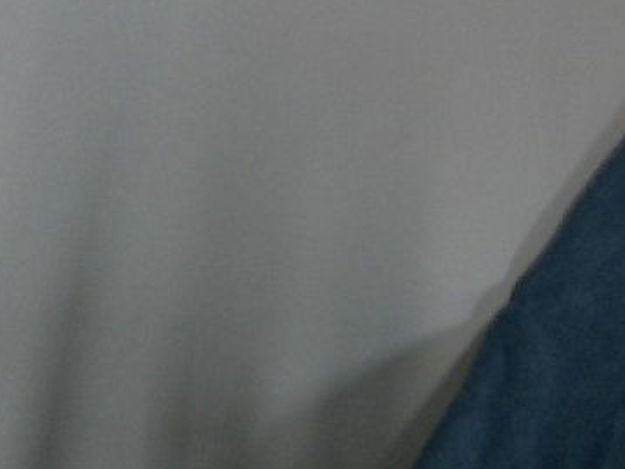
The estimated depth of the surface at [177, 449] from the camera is 17 cm.
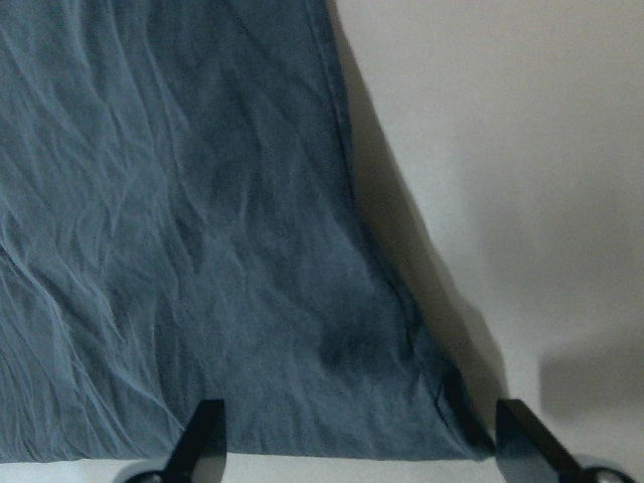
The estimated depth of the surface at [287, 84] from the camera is 17 cm.
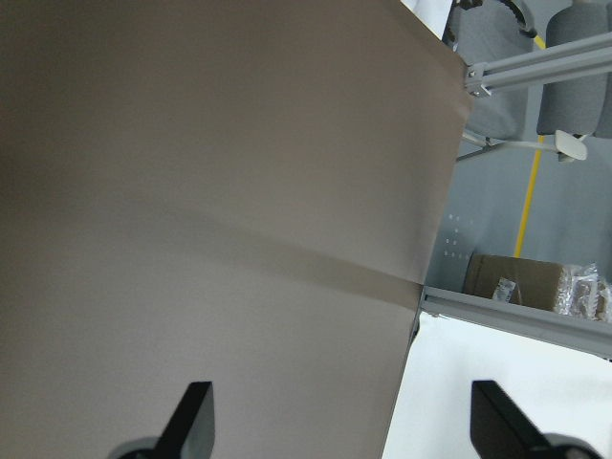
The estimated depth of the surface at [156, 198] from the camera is 35 cm.
